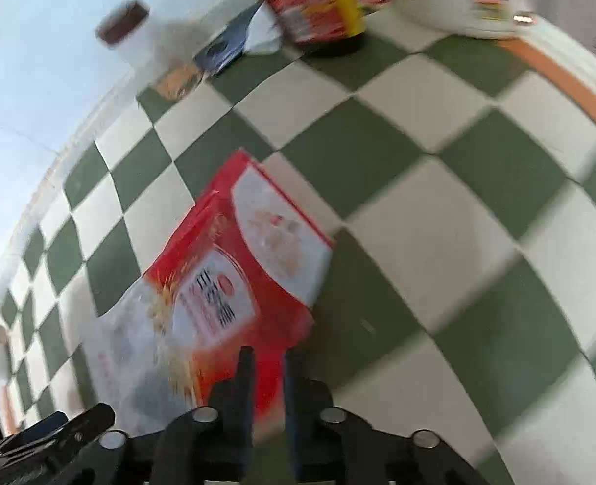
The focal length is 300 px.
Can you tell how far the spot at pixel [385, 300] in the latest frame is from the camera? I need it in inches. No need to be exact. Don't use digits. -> Six inches.
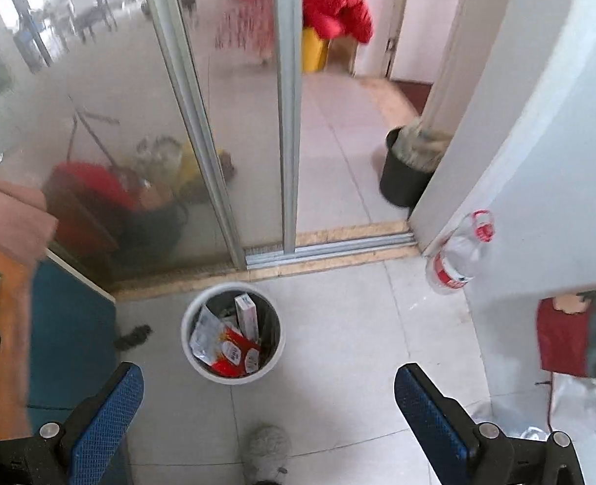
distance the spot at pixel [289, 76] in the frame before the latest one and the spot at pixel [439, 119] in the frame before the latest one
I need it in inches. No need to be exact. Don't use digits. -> Five inches.
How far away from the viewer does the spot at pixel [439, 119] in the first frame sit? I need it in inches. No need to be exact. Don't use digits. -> Seven inches.
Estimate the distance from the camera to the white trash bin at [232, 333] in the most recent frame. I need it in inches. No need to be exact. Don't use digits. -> Twenty-nine inches.
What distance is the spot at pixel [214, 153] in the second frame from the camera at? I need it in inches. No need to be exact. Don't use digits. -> Twenty-two inches.
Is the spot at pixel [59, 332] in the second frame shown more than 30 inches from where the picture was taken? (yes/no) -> No.
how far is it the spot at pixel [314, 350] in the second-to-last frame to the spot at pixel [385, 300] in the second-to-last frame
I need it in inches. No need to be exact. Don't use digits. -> Two inches.
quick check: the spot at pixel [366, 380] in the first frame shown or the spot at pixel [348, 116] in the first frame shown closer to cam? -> The spot at pixel [366, 380] in the first frame shown.
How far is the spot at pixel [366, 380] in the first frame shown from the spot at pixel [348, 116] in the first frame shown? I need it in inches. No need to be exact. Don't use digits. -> Six inches.
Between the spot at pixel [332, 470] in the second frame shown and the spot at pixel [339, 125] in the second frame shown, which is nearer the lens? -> The spot at pixel [332, 470] in the second frame shown.
